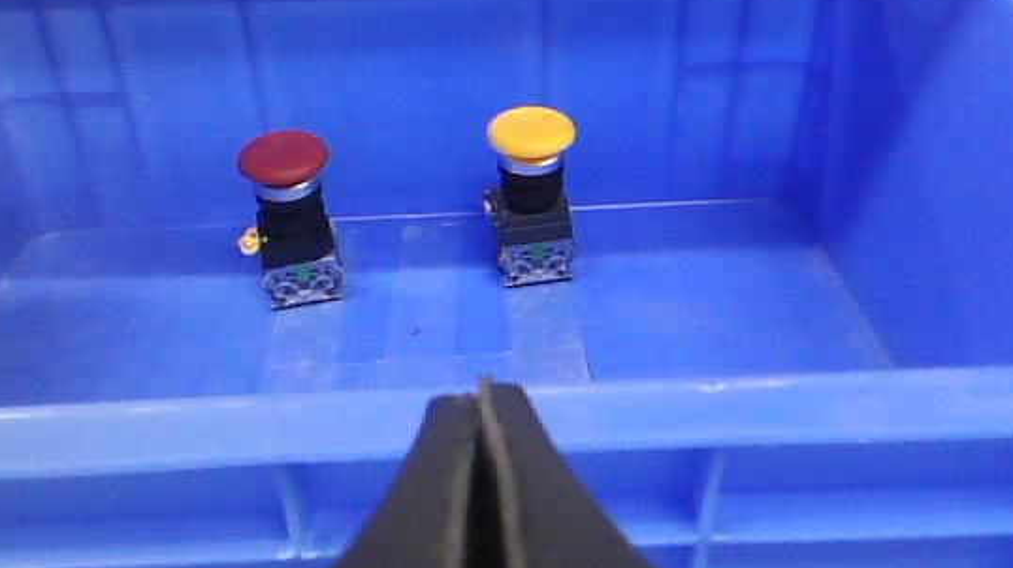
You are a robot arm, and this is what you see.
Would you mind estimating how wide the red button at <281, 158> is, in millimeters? 37
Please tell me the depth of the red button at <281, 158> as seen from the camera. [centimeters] 38.2
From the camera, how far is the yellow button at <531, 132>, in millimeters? 388
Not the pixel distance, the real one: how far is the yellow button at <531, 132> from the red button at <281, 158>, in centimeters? 10.5
